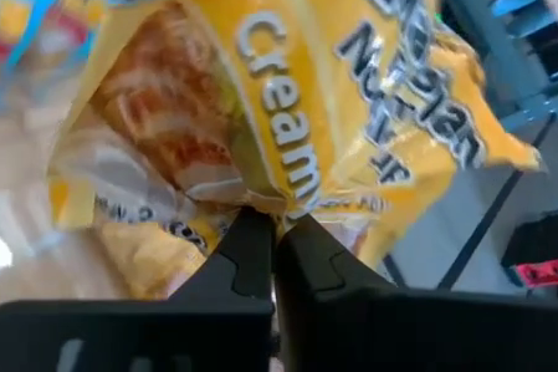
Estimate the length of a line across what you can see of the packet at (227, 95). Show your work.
Actual span ≈ 11.2 cm
Endpoints: (78, 95), (482, 95)
Span in pixels = 482 - 78 = 404 px
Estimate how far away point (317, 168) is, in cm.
9.0
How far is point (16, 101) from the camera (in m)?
0.348
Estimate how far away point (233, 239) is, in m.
0.080
